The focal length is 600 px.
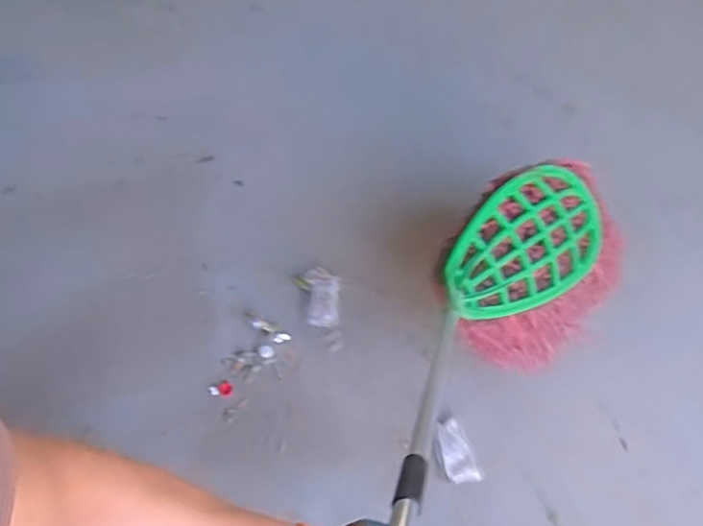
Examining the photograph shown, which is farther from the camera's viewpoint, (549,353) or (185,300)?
(185,300)

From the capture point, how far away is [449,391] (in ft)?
5.011

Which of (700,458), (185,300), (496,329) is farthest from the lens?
(185,300)

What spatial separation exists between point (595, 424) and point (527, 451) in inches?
7.93

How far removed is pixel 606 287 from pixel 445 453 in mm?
594

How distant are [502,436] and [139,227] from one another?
120.9 cm

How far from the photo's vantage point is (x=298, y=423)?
1.503 metres

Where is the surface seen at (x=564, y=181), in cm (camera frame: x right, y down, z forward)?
(51.9, -19.8, 146.1)

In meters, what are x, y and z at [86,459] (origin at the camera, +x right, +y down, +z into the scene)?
(-0.162, 0.120, 0.367)

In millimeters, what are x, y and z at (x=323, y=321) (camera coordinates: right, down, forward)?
(-78, 160, 1652)

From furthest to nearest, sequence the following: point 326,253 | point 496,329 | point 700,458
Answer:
point 326,253, point 700,458, point 496,329

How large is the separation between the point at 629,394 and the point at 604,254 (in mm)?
385

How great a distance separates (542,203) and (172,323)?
103.1 cm

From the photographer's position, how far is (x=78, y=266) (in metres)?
1.804

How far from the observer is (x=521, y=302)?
4.443 ft

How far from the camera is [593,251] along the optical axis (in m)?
1.470

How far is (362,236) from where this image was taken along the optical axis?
2.078 metres

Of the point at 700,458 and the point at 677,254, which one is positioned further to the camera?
the point at 677,254

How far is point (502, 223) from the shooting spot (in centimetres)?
136.4

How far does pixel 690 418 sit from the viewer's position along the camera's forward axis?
1.566 metres

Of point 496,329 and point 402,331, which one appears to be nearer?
point 496,329

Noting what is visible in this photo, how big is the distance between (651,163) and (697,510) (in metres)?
1.286

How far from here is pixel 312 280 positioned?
67.75 inches
